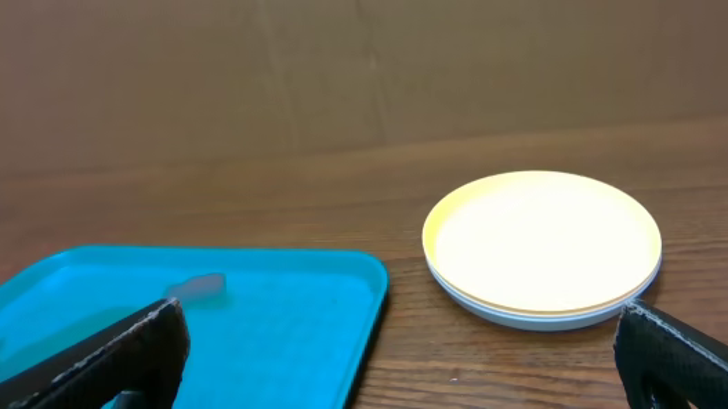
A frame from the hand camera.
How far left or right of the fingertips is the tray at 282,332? 9.3 centimetres to the left.
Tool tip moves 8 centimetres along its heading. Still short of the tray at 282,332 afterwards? Yep.
